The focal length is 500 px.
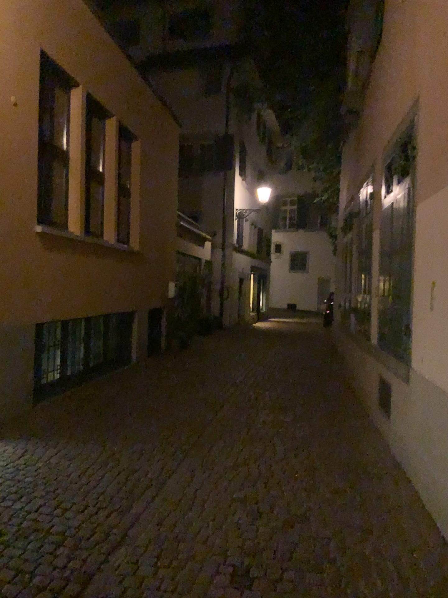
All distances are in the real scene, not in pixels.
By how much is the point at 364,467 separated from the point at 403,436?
16.3 inches

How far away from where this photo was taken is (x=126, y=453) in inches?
175

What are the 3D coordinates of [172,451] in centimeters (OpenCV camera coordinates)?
(-46, 145, 457)

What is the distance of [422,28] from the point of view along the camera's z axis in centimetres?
378

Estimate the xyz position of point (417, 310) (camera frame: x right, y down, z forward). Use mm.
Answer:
(1530, 143, 3908)

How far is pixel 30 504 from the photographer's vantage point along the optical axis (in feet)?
11.0

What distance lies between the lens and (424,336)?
370 cm

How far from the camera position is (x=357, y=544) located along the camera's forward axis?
9.70ft

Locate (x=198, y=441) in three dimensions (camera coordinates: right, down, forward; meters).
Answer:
(-0.24, 1.45, 4.84)

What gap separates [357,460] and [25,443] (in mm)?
2922

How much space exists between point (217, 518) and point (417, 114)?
3345 millimetres

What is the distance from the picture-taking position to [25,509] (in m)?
3.30

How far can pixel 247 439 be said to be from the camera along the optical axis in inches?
193

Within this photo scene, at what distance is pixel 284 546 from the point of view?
116 inches

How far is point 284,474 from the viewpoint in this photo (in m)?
4.02

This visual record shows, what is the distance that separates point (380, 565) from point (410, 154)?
306 cm

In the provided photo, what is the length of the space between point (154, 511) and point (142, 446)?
132 cm
